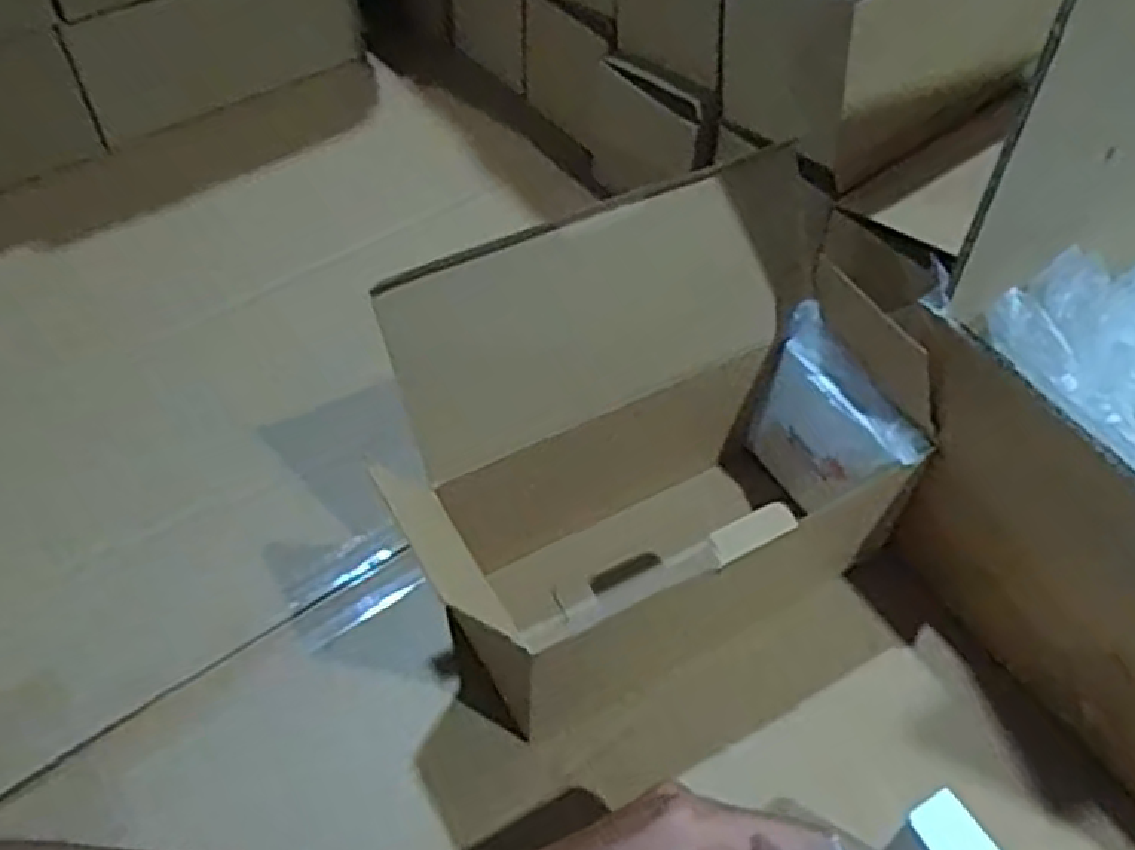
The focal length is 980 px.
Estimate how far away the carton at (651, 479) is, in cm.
45.0
